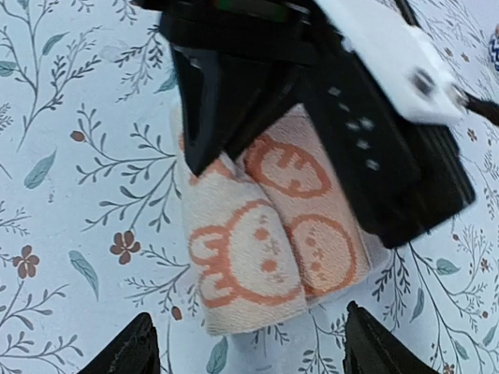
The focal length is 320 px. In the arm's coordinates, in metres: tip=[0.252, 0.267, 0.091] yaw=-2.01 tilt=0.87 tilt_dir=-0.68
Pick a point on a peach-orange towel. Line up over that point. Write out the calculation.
Peach-orange towel: pixel (276, 243)
Where the gripper would land: (230, 319)
Gap right in the picture ≈ 0.022 m
Gap up in the picture ≈ 0.033 m
Picture right, in the arm's axes = (cos(yaw), sin(yaw)) = (cos(-2.01), sin(-2.01)) = (-0.425, -0.905)
Picture up, in the arm's axes = (-sin(yaw), cos(yaw)) = (0.905, -0.425)
Move = gap right × picture right + gap up × picture up = 0.022 × (-0.425, -0.905) + 0.033 × (0.905, -0.425) = (0.021, -0.034) m
Target = tip + move = (0.252, 0.267) + (0.021, -0.034) = (0.273, 0.233) m
Distance to move = √(0.021² + (-0.034)²) = 0.040 m
Lined up already (within 0.02 m)? 0.040 ≥ 0.02, so no
